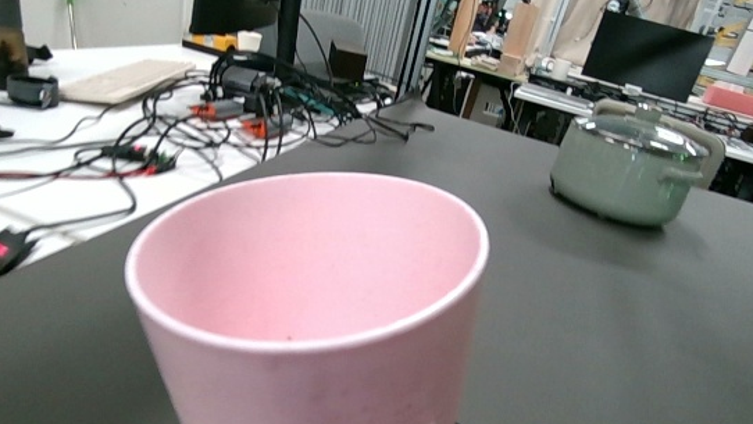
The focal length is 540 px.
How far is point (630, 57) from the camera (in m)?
2.625
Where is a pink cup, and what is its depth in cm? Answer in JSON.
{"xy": [303, 299], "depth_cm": 14.5}
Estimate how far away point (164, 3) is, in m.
2.283
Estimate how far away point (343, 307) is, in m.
0.145
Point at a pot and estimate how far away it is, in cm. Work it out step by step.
Pixel: (628, 167)
Edges: (562, 140), (691, 185)
Size in pixels = √((691 − 562)² + (185 − 140)²) = 137 px
True size ≈ 22.9 cm
Distance from the camera = focal length × true size / size in pixels = 540 × 22.9 / 137 = 90.3 cm
